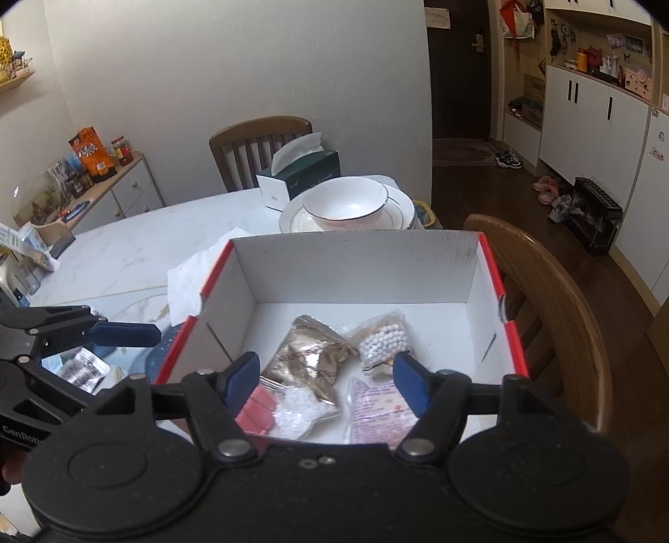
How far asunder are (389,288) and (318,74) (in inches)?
41.21

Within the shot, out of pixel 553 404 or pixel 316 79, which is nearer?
pixel 553 404

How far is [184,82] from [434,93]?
2.209 m

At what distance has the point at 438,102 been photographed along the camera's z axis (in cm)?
234.3

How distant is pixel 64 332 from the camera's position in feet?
0.503

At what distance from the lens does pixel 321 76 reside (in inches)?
39.80

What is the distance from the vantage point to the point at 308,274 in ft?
1.197

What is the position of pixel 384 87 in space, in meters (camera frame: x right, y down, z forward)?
(0.228, -0.786, 1.039)

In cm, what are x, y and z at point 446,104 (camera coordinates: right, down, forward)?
(108.8, -165.9, 235.3)

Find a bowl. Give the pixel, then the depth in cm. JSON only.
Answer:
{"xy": [345, 205], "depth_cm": 44.4}

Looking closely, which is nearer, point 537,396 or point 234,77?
point 537,396

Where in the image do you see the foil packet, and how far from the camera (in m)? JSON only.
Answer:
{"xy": [312, 355], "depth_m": 0.295}

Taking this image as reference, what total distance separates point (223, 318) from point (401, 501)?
0.308 metres

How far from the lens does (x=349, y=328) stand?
0.358 metres

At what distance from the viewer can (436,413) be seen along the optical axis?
0.071m

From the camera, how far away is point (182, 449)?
0.166ft

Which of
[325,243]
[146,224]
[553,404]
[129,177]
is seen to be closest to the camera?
[553,404]

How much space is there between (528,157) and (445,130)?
0.838m

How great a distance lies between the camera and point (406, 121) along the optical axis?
1.138 m
